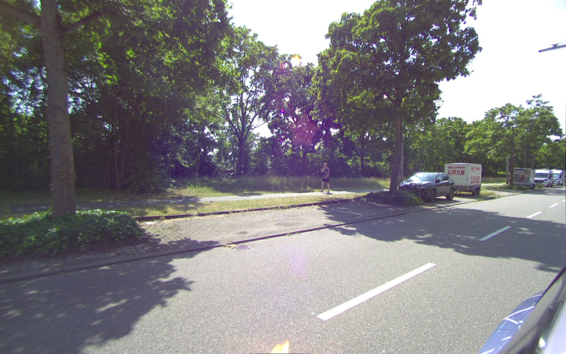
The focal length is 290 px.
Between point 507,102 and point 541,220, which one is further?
point 507,102

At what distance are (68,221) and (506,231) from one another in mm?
10659

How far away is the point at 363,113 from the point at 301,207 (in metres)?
5.84

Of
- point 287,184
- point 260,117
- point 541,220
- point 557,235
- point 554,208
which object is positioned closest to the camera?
point 557,235

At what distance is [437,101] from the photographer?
1448 centimetres

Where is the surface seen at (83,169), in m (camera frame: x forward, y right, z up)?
(14.34, -9.57, 0.20)

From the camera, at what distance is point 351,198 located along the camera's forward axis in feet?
47.8

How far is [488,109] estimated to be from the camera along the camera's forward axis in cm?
3390

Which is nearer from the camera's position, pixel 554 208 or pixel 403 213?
pixel 403 213

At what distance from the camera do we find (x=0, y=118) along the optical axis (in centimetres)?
1261

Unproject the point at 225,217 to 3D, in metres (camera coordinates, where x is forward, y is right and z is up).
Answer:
(9.16, -1.68, -1.31)

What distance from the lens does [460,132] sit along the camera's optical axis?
59.3 m

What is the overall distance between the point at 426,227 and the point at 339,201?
546 cm

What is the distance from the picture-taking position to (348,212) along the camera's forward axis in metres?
11.0

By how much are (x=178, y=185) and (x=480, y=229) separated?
47.4 feet

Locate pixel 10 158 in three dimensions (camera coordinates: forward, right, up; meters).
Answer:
(11.84, -10.88, 0.58)

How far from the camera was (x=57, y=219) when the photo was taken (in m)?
5.69

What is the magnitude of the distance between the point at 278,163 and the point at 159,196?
79.0 feet

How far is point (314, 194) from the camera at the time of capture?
1657cm

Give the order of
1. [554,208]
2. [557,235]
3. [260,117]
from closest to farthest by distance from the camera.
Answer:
1. [557,235]
2. [554,208]
3. [260,117]

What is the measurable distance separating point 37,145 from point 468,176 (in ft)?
81.4

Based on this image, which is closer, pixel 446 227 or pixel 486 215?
pixel 446 227

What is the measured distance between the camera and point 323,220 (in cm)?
936
